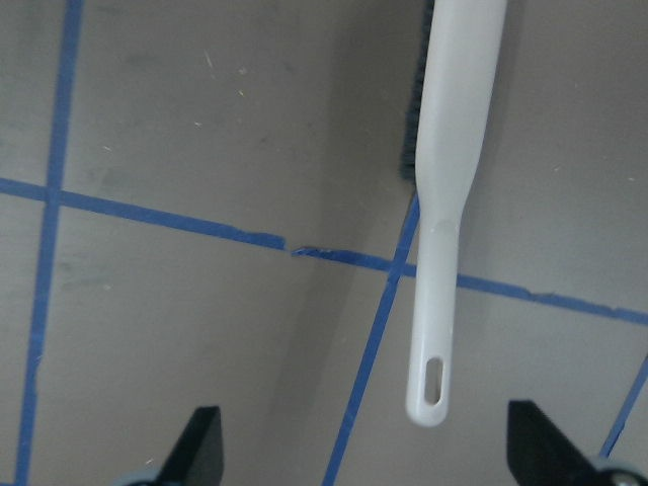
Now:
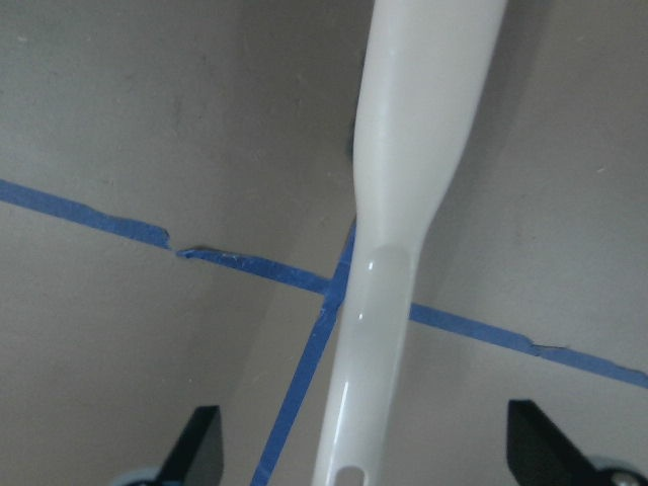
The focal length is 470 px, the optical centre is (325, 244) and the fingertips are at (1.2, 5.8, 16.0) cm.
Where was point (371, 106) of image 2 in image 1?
[426, 137]
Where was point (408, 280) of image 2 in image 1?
[455, 242]
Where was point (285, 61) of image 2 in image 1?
[357, 122]
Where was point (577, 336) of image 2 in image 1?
[559, 284]
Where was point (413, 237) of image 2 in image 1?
[456, 214]
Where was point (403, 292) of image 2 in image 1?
[454, 249]
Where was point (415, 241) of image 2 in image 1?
[457, 217]
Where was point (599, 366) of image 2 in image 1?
[577, 304]
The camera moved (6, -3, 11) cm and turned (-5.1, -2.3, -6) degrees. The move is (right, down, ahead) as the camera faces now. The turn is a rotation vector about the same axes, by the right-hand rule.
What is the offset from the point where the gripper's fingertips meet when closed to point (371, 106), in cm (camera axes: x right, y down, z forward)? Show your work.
Same point in image 1: (426, 137)
Lens distortion: small
Without the rotation = (426, 137) rotated by (5.1, 2.3, 6) degrees = (462, 103)
Parallax in x = 462 − 371 = 91 px
Pixels from centre = 462 − 325 = 137 px
Depth = (focal length × move right − pixels from centre × move ahead) ÷ parallax = (470 × 6 − 137 × 11) ÷ 91 = (2820 − 1507) ÷ 91 = 1313 ÷ 91 = 14.4 cm
Right of the camera = (x − centre x) × depth ÷ focal length = (371 − 325) × 14.4 ÷ 470 = 1.4 cm
Down from the camera = (y − centre y) × depth ÷ focal length = (106 − 244) × 14.4 ÷ 470 = -4.2 cm
Offset = (right, down, depth) − fingertips = (1.4, -4.2, 14.4) − (1.2, 5.8, 16.0) = (0.2, -10.0, -1.6) cm
Between the fingers? no
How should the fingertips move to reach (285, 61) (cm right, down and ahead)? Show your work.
Same point in image 1: (357, 122)
Lens distortion: small
Without the rotation = (357, 122) rotated by (5.1, 2.3, 6) degrees = (392, 81)
Parallax in x = 392 − 285 = 107 px
Pixels from centre = 392 − 325 = 67 px
Depth = (focal length × move right − pixels from centre × move ahead) ÷ parallax = (470 × 6 − 67 × 11) ÷ 107 = (2820 − 737) ÷ 107 = 2083 ÷ 107 = 19.5 cm
Right of the camera = (x − centre x) × depth ÷ focal length = (285 − 325) × 19.5 ÷ 470 = -1.7 cm
Down from the camera = (y − centre y) × depth ÷ focal length = (61 − 244) × 19.5 ÷ 470 = -7.6 cm
Offset = (right, down, depth) − fingertips = (-1.7, -7.6, 19.5) − (1.2, 5.8, 16.0) = (-2.9, -13.4, 3.5) cm
Between the fingers? no
